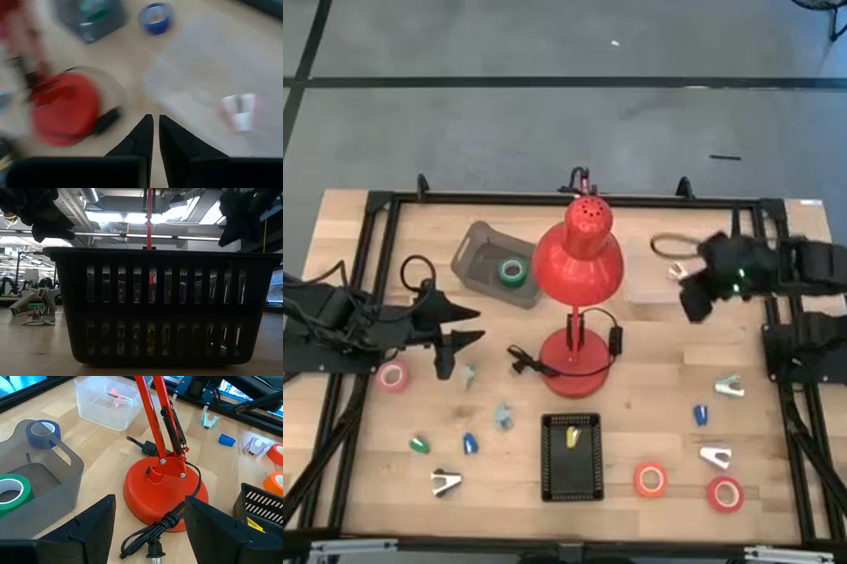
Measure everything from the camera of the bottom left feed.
Query: Please say if the blue tape roll at (43, 431) is on the left or right of the tool. Answer in a sentence.
Result: Measured against the claw, the blue tape roll at (43, 431) lies left.
Query: Horizontally speaking, is the green tape roll at (3, 493) right of the tool tip?
Result: nope
Query: After going 440mm forward, am I still short of the blue tape roll at (43, 431)?
Result: nope
Query: Robot, how far forward along the gripper's pointing direction is the green tape roll at (3, 493) from your fingertips? Answer in a sentence.
Result: The fingertips would draw even with the green tape roll at (3, 493) after a forward move of 150mm.
Query: vertical offset of the blue tape roll at (43, 431) from the tool axis in the tool frame? Answer in a sentence.
Result: In the wrist camera image, the vertical offset of the blue tape roll at (43, 431) from the gripper's pointing line is 11mm up.
